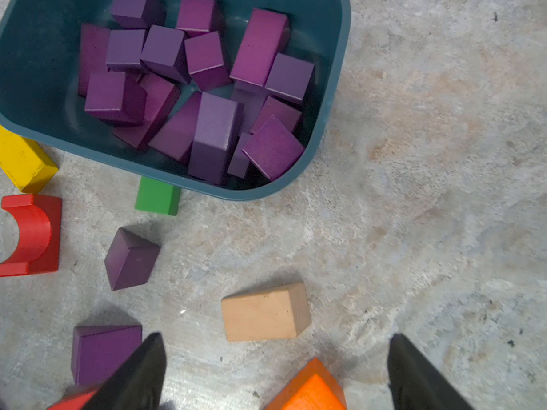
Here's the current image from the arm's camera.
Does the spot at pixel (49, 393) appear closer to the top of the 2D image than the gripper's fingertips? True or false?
False.

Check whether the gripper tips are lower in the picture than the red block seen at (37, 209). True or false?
True.

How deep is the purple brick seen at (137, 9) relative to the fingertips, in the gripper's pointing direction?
Approx. 8.1 inches.

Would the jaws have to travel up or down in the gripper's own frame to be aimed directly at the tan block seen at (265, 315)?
Down.

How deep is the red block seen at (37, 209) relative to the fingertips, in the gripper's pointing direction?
Approx. 5.4 inches.

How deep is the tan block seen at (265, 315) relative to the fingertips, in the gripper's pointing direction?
Approx. 3.3 inches.

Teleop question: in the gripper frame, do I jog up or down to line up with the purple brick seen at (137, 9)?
Up.

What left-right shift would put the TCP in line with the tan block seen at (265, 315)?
0.5 inches left.

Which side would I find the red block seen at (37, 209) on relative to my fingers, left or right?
Left.

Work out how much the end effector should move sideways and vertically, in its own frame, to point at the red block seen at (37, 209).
7.7 inches left, 1.5 inches down.

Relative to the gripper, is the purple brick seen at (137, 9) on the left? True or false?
True.

